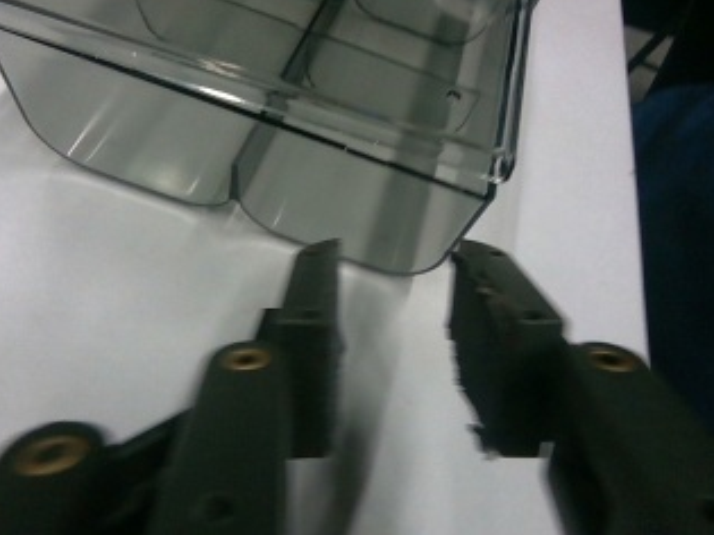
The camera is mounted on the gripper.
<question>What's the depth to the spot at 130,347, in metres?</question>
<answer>~0.122 m.</answer>
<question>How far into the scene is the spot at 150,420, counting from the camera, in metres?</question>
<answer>~0.114 m.</answer>
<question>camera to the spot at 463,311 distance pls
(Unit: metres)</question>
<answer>~0.095 m.</answer>
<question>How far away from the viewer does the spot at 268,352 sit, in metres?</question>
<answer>~0.071 m.</answer>
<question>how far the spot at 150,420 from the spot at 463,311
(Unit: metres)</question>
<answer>~0.076 m.</answer>
